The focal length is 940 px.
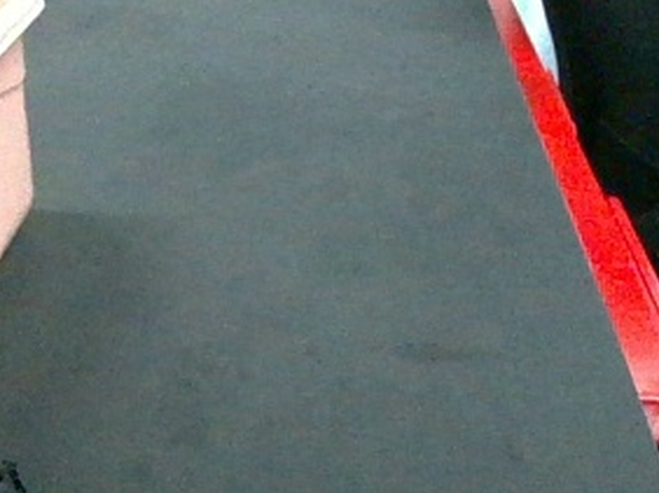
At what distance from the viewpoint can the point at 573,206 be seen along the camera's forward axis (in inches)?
25.37

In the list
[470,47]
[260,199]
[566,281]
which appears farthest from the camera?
[470,47]

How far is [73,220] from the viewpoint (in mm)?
608

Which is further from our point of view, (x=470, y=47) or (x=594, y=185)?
(x=470, y=47)

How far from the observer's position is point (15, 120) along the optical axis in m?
0.535

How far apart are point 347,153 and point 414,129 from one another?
0.074m

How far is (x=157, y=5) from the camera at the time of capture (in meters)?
1.041

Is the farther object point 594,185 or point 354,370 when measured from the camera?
point 594,185

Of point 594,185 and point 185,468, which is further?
point 594,185

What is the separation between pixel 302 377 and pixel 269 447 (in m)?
0.054

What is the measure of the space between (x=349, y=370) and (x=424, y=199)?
0.204 meters

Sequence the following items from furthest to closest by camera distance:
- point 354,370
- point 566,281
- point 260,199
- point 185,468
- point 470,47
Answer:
point 470,47 → point 260,199 → point 566,281 → point 354,370 → point 185,468

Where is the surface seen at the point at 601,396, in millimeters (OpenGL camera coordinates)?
(133, -74, -459)

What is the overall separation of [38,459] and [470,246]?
29.5cm

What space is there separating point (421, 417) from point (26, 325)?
8.58 inches

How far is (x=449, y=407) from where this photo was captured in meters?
0.449

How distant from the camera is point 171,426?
43.3 centimetres

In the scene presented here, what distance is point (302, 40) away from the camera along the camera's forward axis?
94.3cm

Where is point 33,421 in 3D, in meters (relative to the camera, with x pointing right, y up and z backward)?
(-0.138, -0.082, -0.433)

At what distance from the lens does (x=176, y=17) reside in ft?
3.306

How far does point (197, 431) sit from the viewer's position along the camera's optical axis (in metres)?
0.430

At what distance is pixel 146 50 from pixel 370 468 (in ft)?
2.007

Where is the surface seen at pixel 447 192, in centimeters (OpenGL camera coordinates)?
(8.2, 3.7, -65.6)
